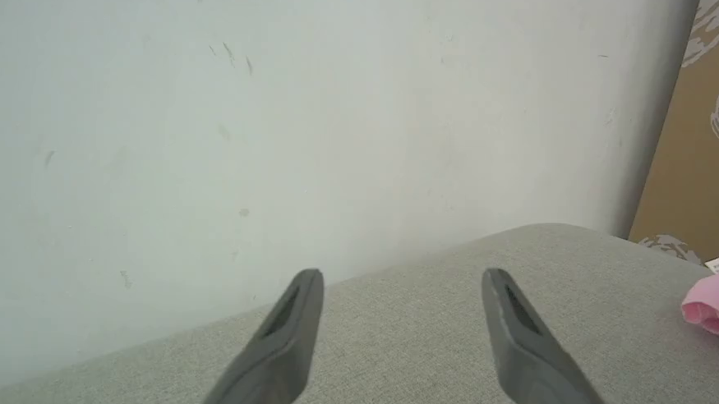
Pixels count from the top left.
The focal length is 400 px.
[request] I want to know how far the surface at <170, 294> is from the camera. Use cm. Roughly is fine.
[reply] Its depth is about 47 centimeters.
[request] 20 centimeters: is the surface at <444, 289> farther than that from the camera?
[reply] Yes.
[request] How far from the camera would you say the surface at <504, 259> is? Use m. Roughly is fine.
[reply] Maybe 0.42 meters.
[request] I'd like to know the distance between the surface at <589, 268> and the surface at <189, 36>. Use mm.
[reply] Around 453 millimeters, point to point.
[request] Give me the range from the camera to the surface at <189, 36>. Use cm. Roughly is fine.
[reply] About 41 centimeters from the camera.
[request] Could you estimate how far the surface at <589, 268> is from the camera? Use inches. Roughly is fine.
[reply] Estimated at 15 inches.
